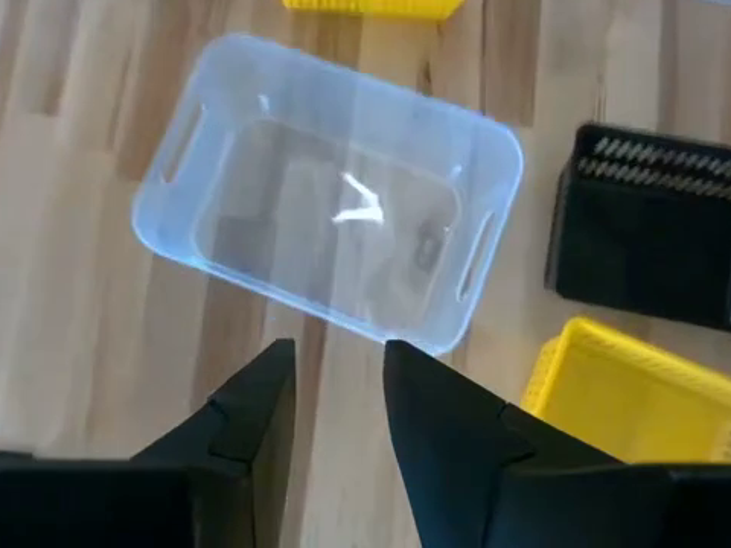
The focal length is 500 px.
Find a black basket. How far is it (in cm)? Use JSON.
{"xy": [667, 250], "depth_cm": 34.4}
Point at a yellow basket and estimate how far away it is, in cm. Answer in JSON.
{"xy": [640, 402], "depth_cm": 33.1}
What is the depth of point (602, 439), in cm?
33.1
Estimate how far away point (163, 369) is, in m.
0.35
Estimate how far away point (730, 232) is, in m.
0.34
